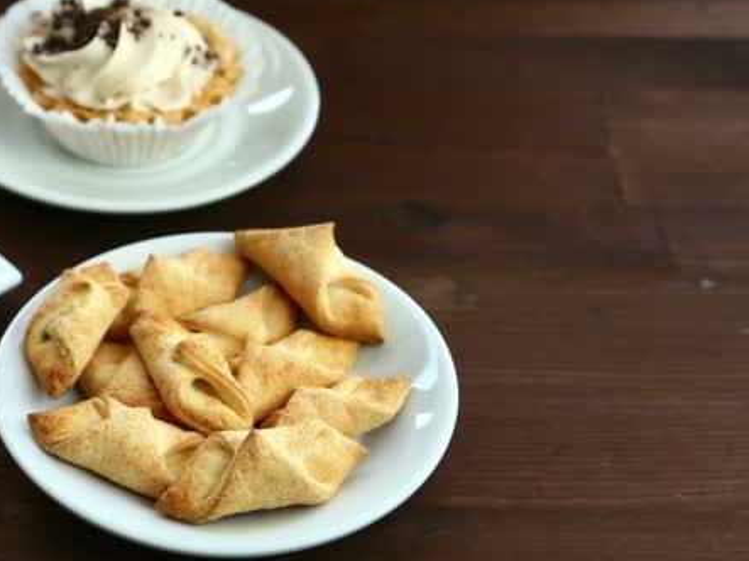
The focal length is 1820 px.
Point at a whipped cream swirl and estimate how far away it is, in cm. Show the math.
Pixel: (119, 54)
Edge pixels: (24, 43), (213, 68)
Size in the image = sqrt((213 - 24)^2 + (68 - 43)^2) = 191 px
Real size: about 8.0 cm
Depth = focal length * real size / size in the image = 1820 * 8.0 / 191 = 76.2 cm
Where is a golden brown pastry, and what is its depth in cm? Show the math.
Pixel: (261, 472)
Edge pixels: (158, 501), (362, 446)
Size in the image = sqrt((362 - 158)^2 + (501 - 446)^2) = 211 px
Real size: about 6.7 cm
Depth = focal length * real size / size in the image = 1820 * 6.7 / 211 = 57.8 cm
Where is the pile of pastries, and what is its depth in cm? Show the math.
Pixel: (213, 375)
Edge pixels: (41, 382), (406, 379)
Size in the image = sqrt((406 - 41)^2 + (382 - 379)^2) = 365 px
Real size: about 12.3 cm
Depth = focal length * real size / size in the image = 1820 * 12.3 / 365 = 61.3 cm
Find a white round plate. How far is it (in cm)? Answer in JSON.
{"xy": [127, 190], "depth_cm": 74.0}
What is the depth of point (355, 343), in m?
0.645
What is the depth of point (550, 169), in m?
0.778
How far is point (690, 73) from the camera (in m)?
0.842
